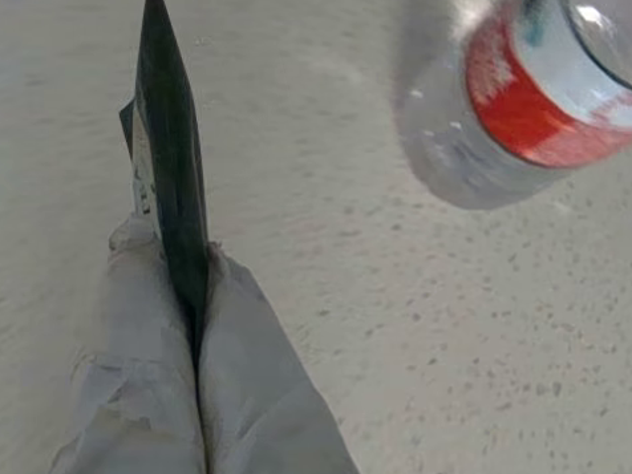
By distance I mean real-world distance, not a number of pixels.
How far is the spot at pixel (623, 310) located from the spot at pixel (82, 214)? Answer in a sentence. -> A straight line from the spot at pixel (623, 310) to the spot at pixel (82, 214) would be 22.5 cm long.
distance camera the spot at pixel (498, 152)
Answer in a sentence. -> The camera depth at the spot at pixel (498, 152) is 33.6 cm.
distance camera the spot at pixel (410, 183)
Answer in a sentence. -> The spot at pixel (410, 183) sits 37.3 cm from the camera.
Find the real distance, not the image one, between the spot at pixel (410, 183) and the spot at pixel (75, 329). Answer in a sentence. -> The spot at pixel (75, 329) lies at a distance from the spot at pixel (410, 183) of about 15.0 cm.
